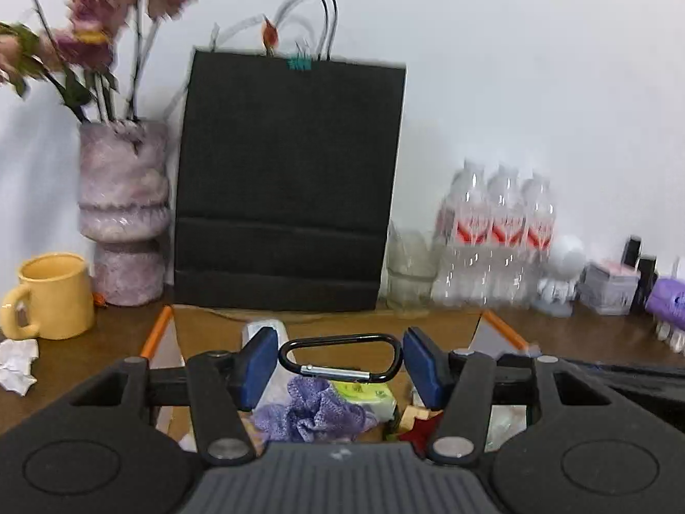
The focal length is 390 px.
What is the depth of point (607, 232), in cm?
63.1
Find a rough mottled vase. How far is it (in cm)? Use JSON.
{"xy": [125, 185], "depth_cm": 39.6}
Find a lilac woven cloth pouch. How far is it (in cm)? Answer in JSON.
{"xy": [317, 413], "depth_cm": 18.5}
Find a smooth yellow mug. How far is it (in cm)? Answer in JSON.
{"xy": [53, 290], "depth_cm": 32.9}
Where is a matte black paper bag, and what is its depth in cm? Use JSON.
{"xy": [288, 165], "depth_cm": 42.5}
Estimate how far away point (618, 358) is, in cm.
43.1
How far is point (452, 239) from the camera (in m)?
0.537
